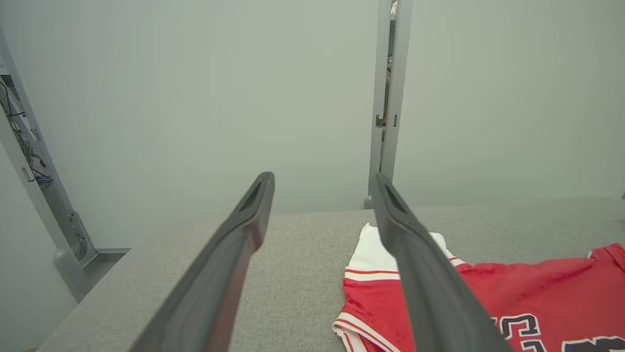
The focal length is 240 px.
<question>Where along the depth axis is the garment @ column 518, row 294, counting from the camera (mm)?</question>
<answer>262 mm</answer>
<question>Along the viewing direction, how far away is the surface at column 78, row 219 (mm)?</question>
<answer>790 mm</answer>
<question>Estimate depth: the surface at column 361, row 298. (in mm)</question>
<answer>280 mm</answer>
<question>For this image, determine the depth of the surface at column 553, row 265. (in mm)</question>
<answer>290 mm</answer>
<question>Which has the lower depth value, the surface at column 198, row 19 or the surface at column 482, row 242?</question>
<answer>the surface at column 482, row 242</answer>
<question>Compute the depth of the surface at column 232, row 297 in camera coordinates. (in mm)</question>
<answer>68 mm</answer>
